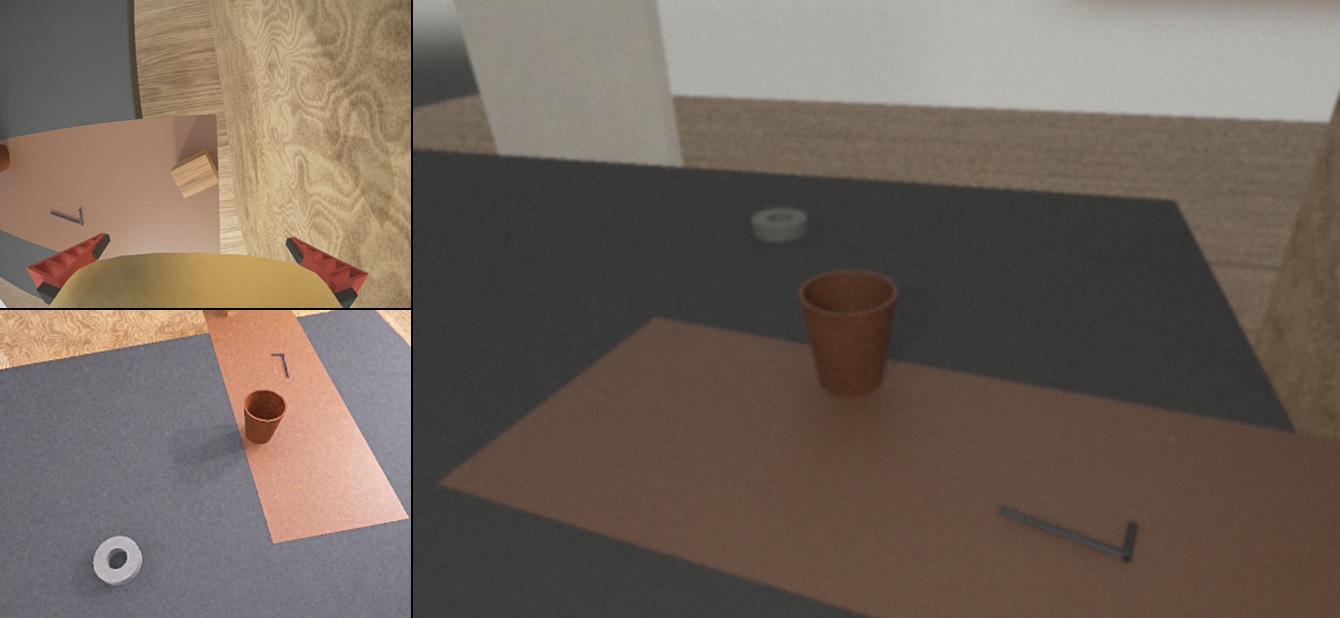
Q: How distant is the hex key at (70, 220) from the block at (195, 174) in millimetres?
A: 242 mm.
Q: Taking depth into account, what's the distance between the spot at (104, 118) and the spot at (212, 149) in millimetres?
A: 152 mm.
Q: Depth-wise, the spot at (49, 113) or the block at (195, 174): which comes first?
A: The block at (195, 174).
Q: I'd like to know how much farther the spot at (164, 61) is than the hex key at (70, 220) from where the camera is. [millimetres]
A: 566 mm.
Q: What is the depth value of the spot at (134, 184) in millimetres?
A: 248 mm.
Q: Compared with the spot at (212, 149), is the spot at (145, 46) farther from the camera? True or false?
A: True.
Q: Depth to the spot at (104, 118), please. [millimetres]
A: 235 mm.
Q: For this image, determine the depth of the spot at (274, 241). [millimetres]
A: 259 mm.
